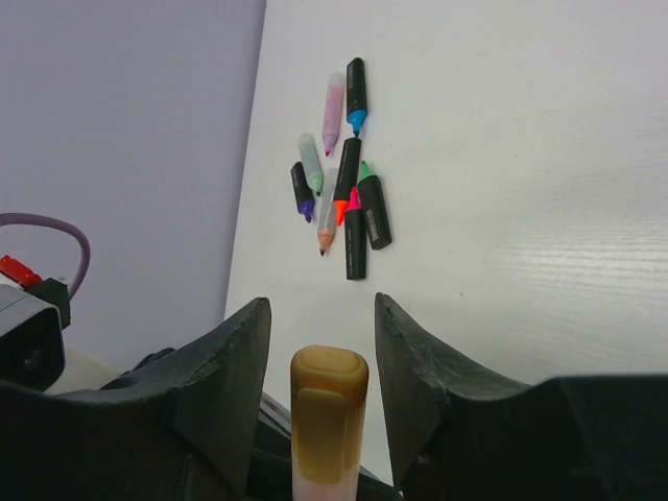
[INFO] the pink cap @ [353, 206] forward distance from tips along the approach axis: 24 cm
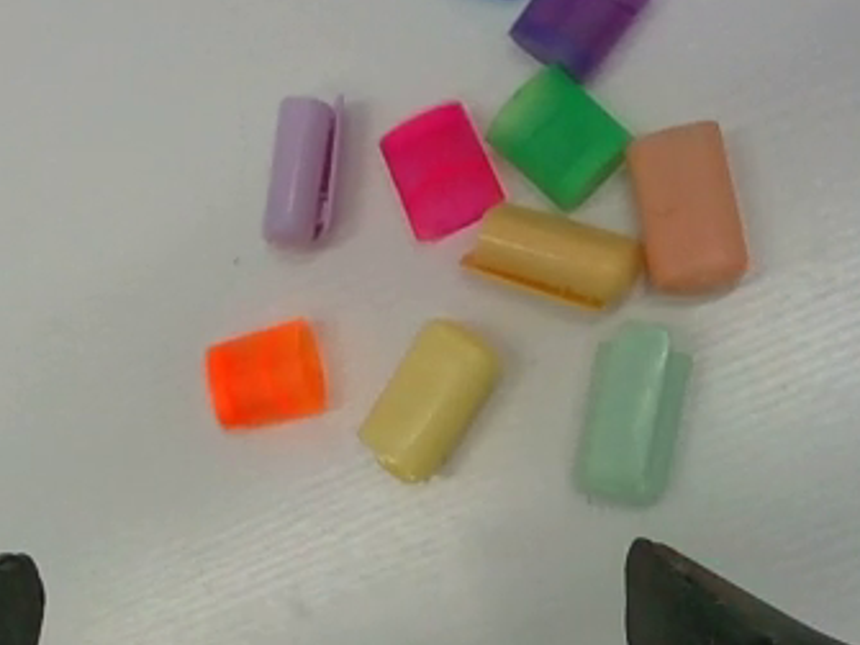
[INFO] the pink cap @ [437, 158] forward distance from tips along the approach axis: 15 cm
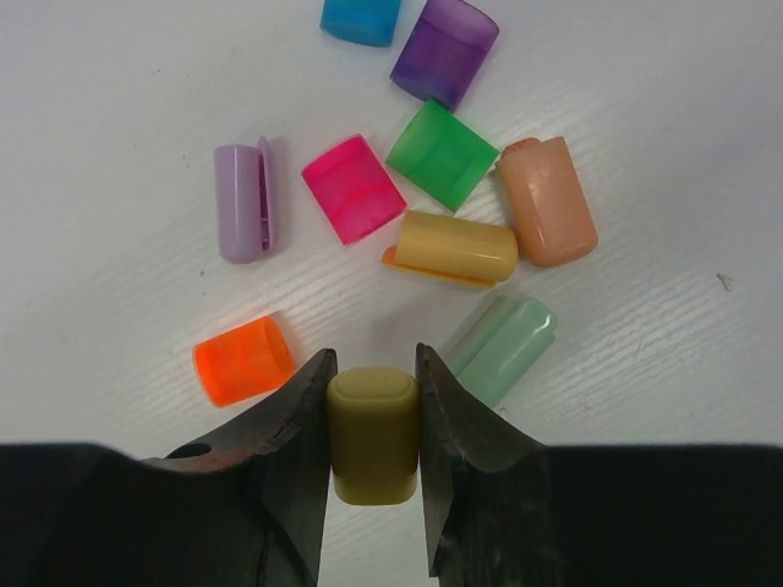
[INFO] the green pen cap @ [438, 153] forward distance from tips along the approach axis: 6 cm
